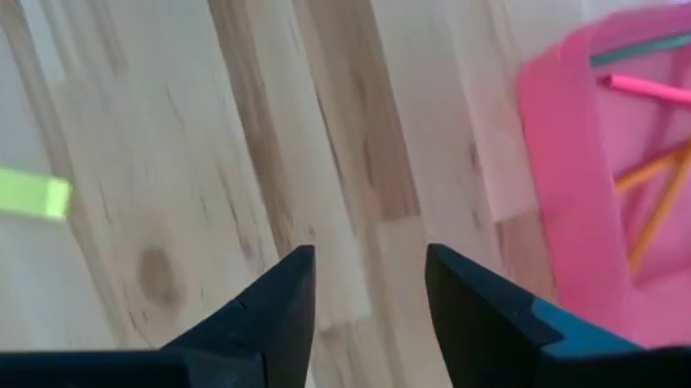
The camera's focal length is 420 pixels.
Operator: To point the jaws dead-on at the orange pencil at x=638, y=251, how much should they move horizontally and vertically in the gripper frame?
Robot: right by 0.193 m, down by 0.082 m
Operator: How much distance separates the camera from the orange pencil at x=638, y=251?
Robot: 0.283 m
